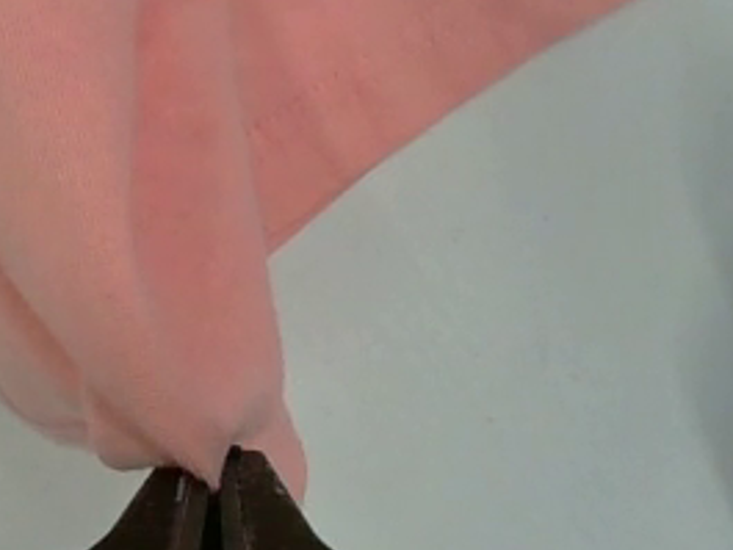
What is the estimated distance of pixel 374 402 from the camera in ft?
0.92

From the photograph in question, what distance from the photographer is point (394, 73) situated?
25.3 cm

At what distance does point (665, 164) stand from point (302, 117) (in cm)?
10.6

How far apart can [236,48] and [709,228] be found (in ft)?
0.49

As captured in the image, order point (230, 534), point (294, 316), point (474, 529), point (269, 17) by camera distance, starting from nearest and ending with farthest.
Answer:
point (230, 534), point (269, 17), point (294, 316), point (474, 529)

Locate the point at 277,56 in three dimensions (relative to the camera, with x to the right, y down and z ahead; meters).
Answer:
(-0.020, -0.047, 0.238)

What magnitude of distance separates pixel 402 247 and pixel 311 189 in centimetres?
3.1

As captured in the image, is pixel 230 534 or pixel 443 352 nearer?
pixel 230 534

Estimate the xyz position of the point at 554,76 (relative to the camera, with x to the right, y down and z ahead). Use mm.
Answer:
(45, -48, 274)

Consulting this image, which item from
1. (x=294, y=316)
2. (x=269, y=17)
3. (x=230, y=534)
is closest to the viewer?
(x=230, y=534)

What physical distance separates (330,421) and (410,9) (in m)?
0.10

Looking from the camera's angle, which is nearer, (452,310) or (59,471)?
(59,471)

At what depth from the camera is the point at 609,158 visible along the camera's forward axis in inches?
11.40

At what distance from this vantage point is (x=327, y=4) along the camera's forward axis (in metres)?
0.24

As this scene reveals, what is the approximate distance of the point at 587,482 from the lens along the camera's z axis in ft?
1.06

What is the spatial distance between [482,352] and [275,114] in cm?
9.0

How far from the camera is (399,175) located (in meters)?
0.26

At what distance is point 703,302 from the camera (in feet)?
1.05

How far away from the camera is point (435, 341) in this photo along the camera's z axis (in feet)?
0.93

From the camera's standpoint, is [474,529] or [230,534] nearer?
[230,534]

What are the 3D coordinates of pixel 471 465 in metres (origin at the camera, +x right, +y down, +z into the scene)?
(0.028, 0.052, 0.301)

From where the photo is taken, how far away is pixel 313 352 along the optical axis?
0.27 m

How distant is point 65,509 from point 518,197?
135mm
